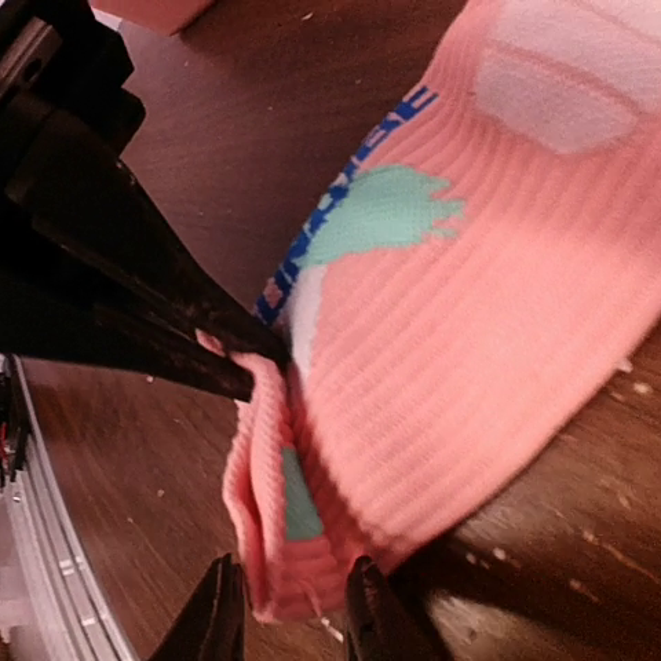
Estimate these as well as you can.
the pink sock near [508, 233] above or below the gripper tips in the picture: Above.
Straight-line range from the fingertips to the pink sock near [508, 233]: 3.3 in.
